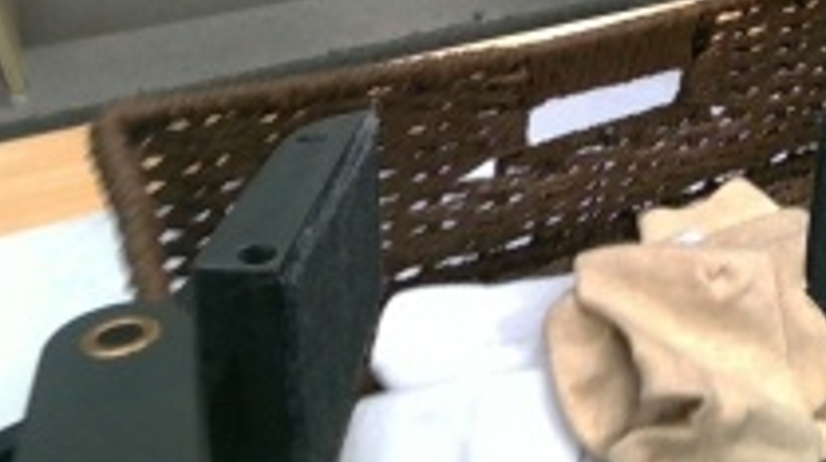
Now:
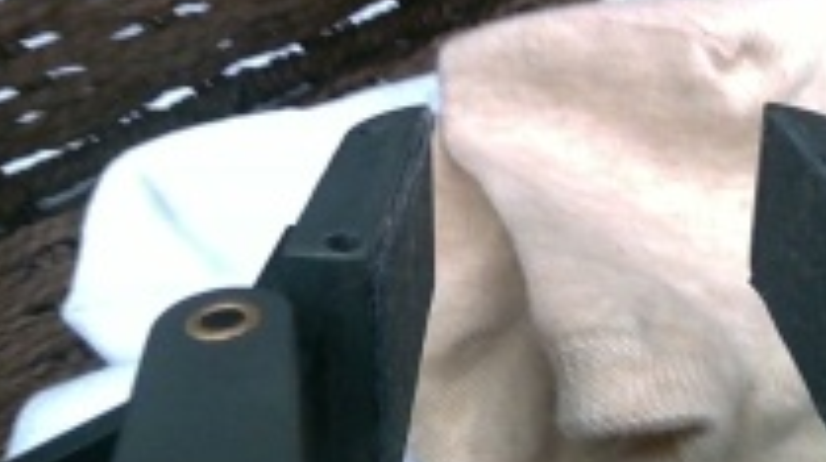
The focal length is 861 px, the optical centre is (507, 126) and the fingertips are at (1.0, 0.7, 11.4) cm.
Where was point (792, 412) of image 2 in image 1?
[739, 426]
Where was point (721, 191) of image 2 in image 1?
[707, 339]
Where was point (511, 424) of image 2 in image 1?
[614, 412]
